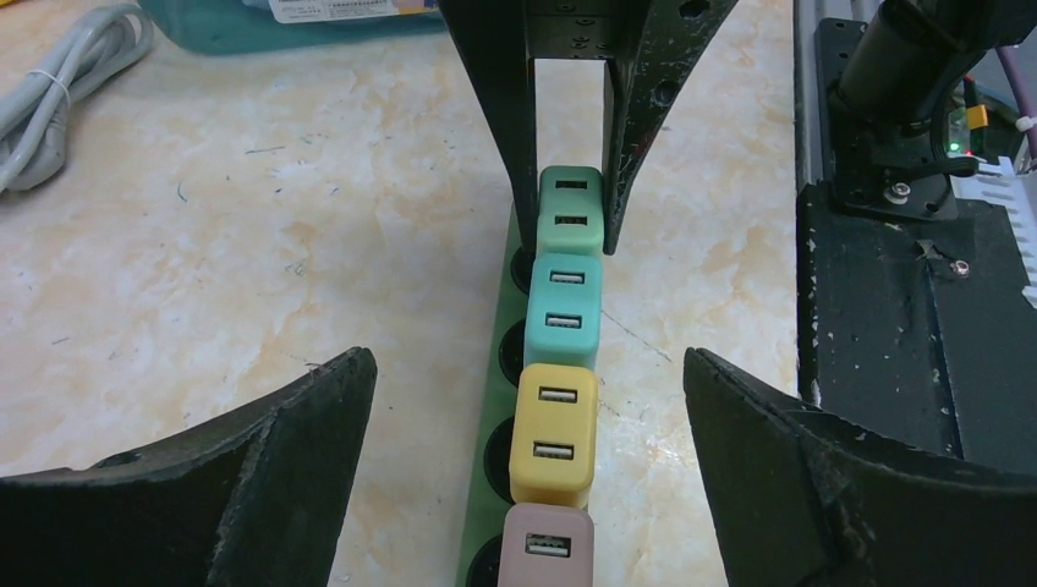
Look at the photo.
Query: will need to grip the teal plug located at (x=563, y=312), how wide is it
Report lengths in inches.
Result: 1.0 in
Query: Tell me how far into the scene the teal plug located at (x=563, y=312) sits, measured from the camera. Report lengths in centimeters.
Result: 18.4 cm
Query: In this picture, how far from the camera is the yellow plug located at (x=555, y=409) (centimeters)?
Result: 16.8 cm
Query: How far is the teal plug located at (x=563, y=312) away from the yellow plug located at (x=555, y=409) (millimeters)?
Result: 34 mm
